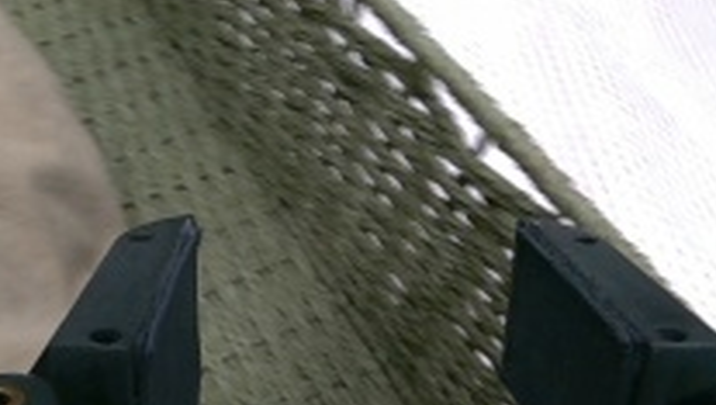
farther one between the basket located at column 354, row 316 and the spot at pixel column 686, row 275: The spot at pixel column 686, row 275
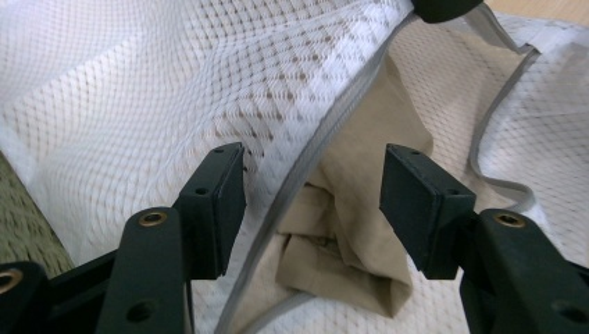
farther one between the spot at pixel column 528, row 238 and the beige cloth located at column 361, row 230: The beige cloth located at column 361, row 230
